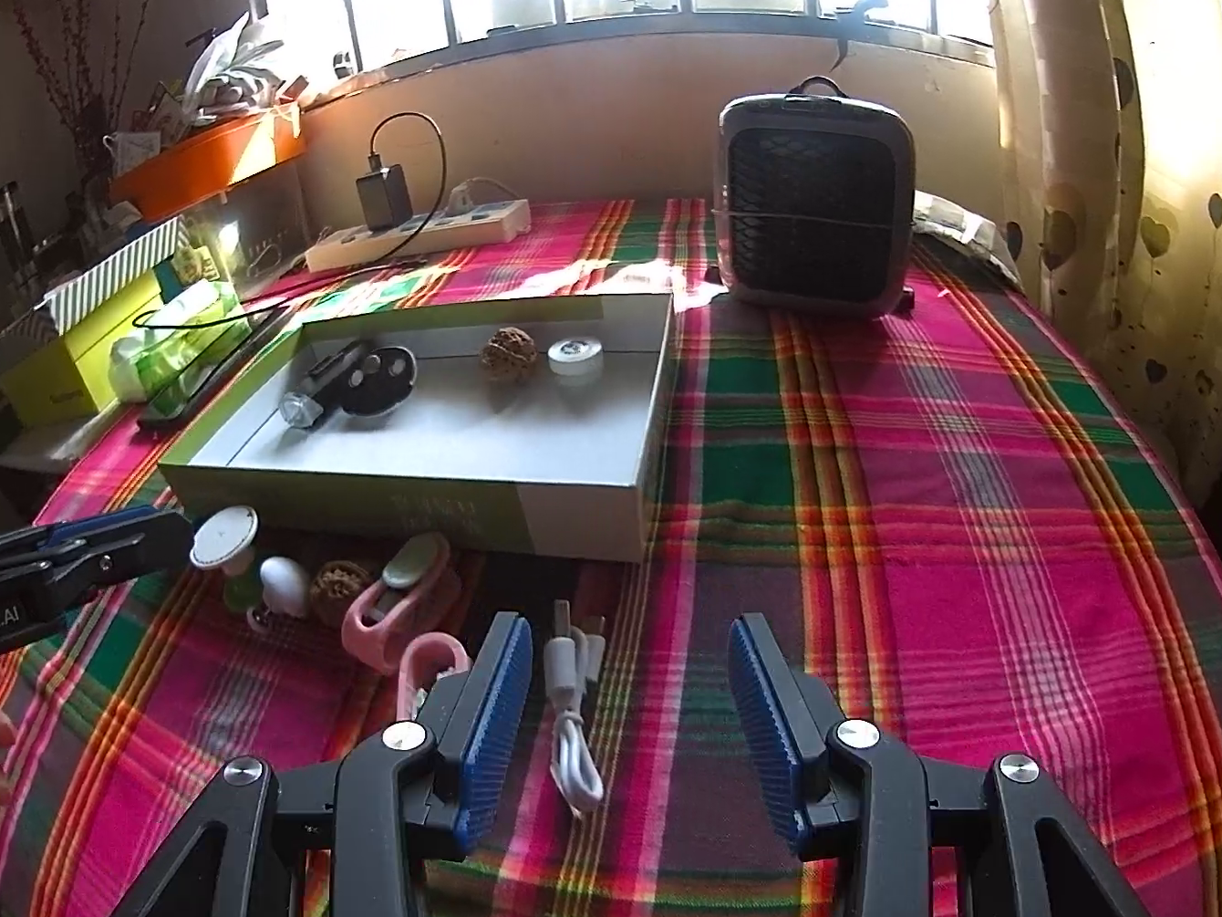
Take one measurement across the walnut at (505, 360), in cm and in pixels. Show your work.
Physical span ≈ 2.8 cm
Edge pixels: (489, 377), (530, 337)
Span in pixels = √((530 - 489)² + (377 - 337)²) = 57 px
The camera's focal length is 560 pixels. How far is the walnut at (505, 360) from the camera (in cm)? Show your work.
Distance = focal length · physical span / span in pixels = 560 · 2.8 / 57 = 27.5 cm
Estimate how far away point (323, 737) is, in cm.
14.9
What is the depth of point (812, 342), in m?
0.29
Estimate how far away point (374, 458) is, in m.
0.25
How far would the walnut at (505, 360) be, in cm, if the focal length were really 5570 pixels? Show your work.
Distance = focal length · physical span / span in pixels = 5570 · 2.8 / 57 = 273.6 cm
